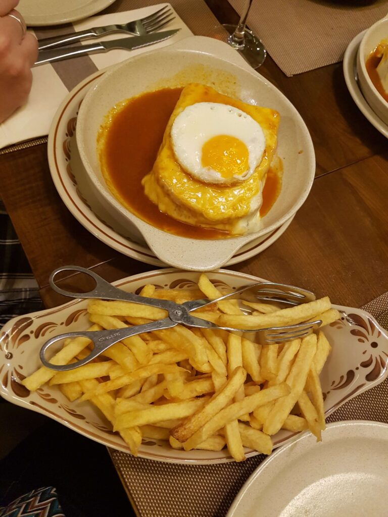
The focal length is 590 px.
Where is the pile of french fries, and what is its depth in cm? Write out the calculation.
Location: (198, 374)
Endpoints: (30, 374), (318, 377)
Apparent span = √((318 − 30)² + (377 − 374)²) = 288 px
True span ≈ 21.5 cm
Depth = focal length × true span / apparent span = 590 × 21.5 / 288 = 44.0 cm
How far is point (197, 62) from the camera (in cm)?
56.8
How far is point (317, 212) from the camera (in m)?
0.569
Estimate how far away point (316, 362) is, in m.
0.468
